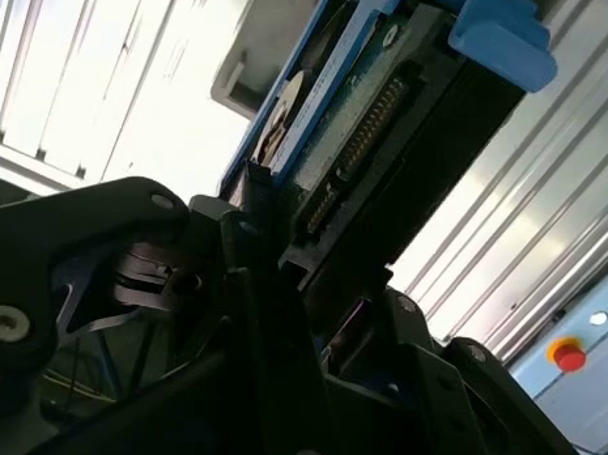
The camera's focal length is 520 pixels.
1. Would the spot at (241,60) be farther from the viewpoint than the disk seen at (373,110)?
Yes.
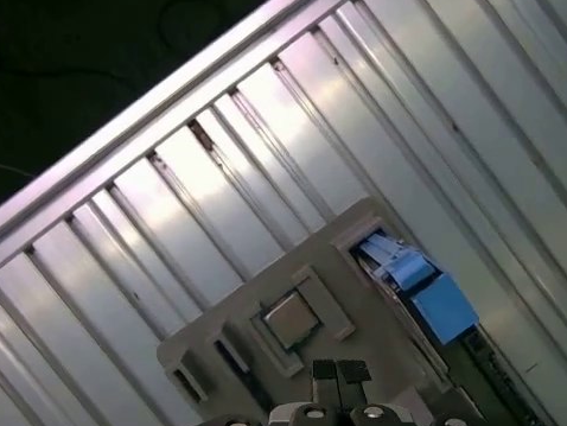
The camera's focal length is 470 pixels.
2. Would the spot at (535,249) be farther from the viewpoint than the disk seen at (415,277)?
Yes.
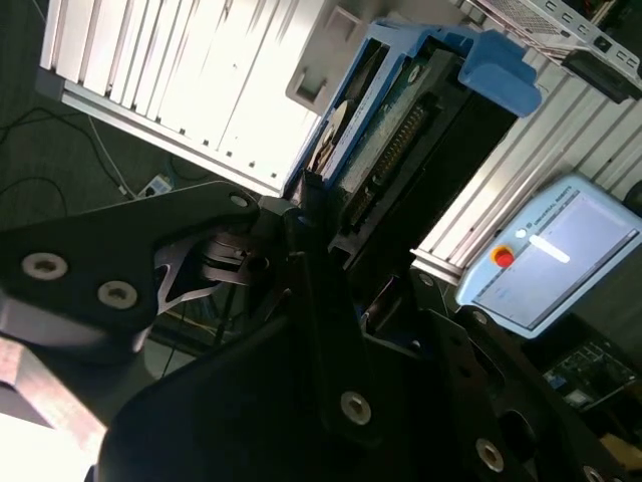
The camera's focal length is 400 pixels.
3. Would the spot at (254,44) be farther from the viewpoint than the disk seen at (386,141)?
Yes.
